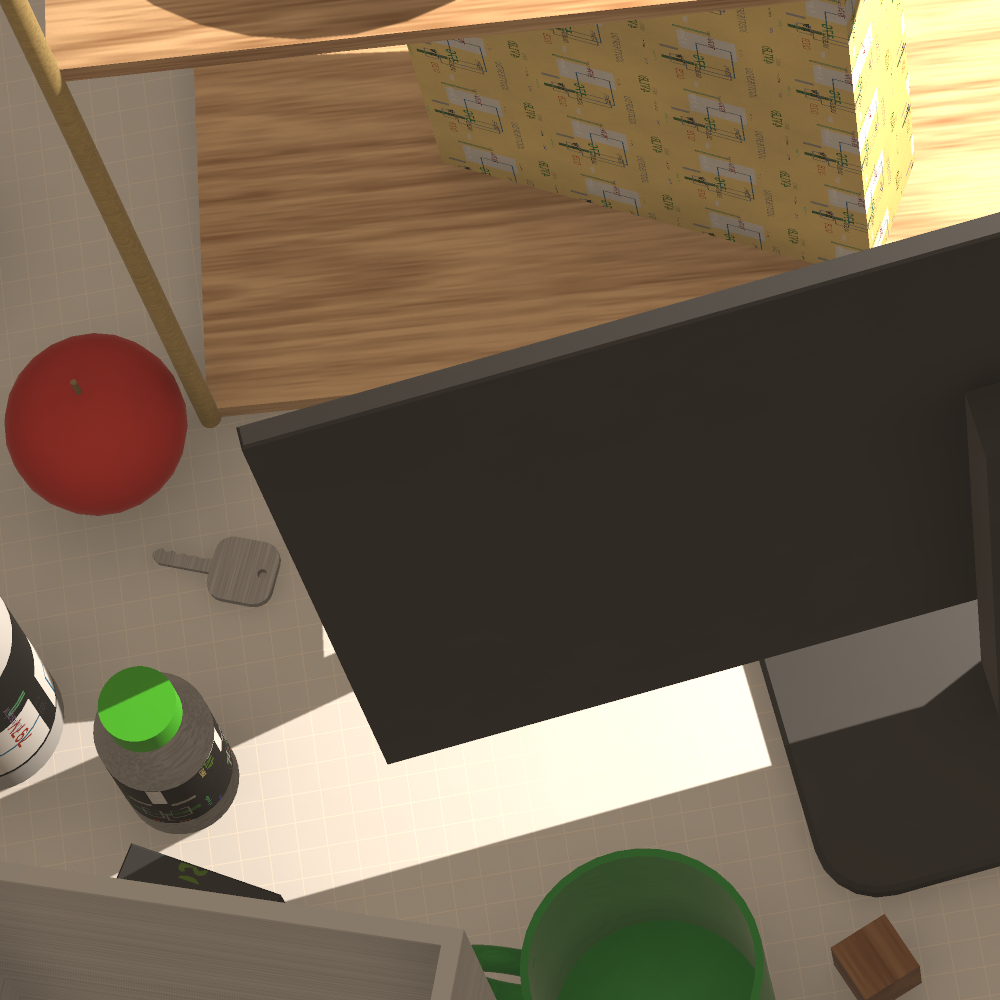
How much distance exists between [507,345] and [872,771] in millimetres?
234

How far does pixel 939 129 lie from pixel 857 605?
260mm

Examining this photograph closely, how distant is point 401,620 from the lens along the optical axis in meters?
1.54

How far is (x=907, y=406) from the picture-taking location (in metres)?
1.48

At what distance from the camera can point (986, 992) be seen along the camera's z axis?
1692 millimetres

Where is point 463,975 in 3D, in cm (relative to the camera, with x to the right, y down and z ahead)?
(-1.2, 16.1, 150.7)

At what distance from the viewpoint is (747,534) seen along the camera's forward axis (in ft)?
5.09

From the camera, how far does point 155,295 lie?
169.5cm

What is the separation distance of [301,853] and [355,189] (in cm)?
28.3

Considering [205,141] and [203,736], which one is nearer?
[203,736]

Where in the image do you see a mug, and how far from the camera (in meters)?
(636, 936), 1.712 meters

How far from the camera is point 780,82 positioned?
1.65 meters

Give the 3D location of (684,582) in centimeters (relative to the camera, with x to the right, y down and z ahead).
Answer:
(6.5, 2.9, 157.9)

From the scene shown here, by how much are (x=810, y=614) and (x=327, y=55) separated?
368 millimetres

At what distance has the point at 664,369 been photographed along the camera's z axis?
1406 mm

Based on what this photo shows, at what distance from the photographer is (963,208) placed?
1801 mm

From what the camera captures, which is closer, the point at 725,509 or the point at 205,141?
the point at 725,509

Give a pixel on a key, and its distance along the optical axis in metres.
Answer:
[232, 570], 1.788 metres

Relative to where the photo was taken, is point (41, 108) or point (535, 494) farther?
point (41, 108)
